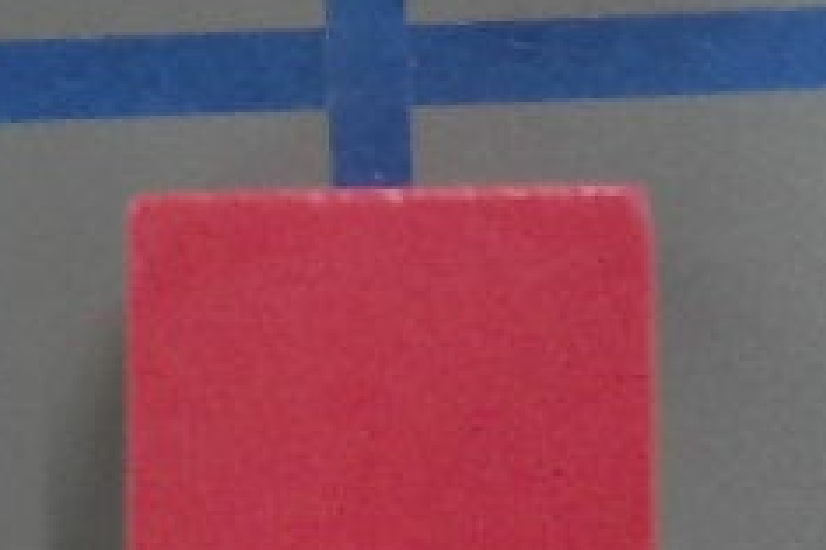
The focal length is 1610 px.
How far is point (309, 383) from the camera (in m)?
0.15
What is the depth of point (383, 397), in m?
0.15
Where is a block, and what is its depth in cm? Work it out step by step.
Position in the image: (390, 383)
Edges: (131, 462), (652, 462)
Size in the image = 652 - 131 = 521 px
Physical size: about 4.9 cm
Depth = focal length * physical size / size in the image = 1610 * 4.9 / 521 = 15.1 cm
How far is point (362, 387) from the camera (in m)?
0.15
